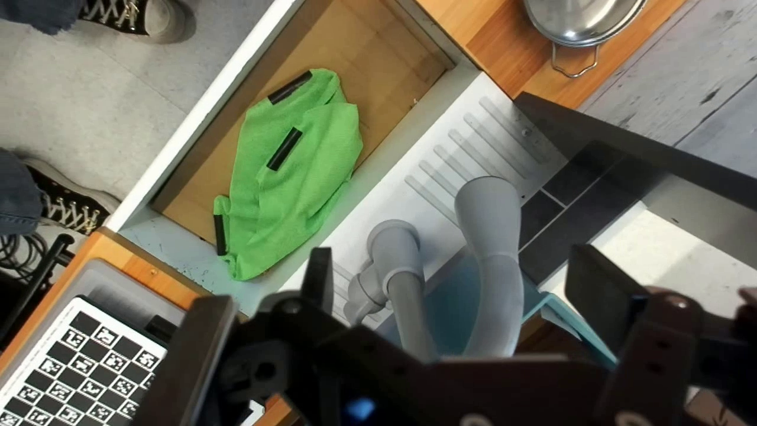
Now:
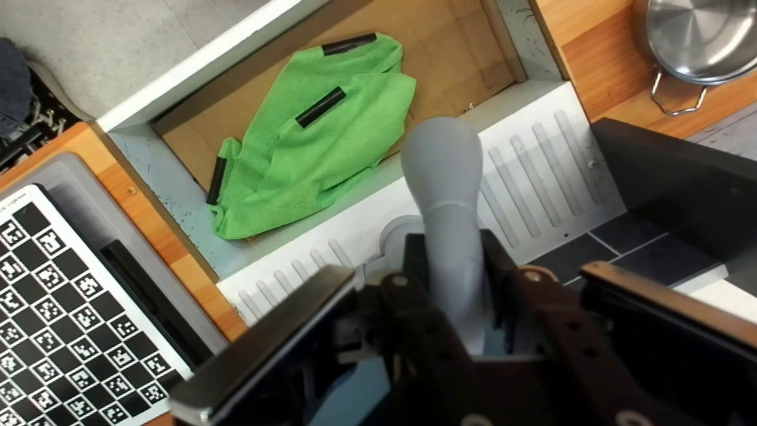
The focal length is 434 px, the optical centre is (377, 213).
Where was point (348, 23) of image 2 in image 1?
[283, 68]
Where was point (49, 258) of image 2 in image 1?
[109, 348]
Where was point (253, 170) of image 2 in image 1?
[247, 217]
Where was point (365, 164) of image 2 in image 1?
[338, 183]
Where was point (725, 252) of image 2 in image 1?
[639, 190]
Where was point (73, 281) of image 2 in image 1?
[134, 360]
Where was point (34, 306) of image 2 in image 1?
[111, 387]
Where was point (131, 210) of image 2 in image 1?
[158, 287]
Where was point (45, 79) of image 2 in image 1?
[44, 171]
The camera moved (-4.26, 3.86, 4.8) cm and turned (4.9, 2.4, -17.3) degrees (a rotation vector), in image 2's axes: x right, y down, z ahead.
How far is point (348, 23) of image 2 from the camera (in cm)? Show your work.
Match in image 1: (283, 68)
Lens distortion: small
Without the rotation = (283, 68) rotated by (-4.9, -2.4, 17.3) degrees = (308, 83)
Shift in y = 83 - 23 = 60 px
Pixels from centre = 83 - 213 = -130 px
Depth = (focal length * move down - pixels from centre * move ahead) / shift = (434 * 3.86 - (-130) * 4.8) / 60 = (1675.24 - (-624)) / 60 = 2299.24 / 60 = 38.3 cm
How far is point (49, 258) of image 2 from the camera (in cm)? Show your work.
Match in image 1: (109, 348)
Lens distortion: small
Without the rotation = (109, 348) rotated by (-4.9, -2.4, 17.3) degrees = (41, 299)
Shift in y = 299 - 258 = 41 px
Pixels from centre = 299 - 213 = 86 px
Depth = (focal length * move down - pixels from centre * move ahead) / shift = (434 * 3.86 - 86 * 4.8) / 41 = (1675.24 - 412.8) / 41 = 1262.44 / 41 = 30.8 cm
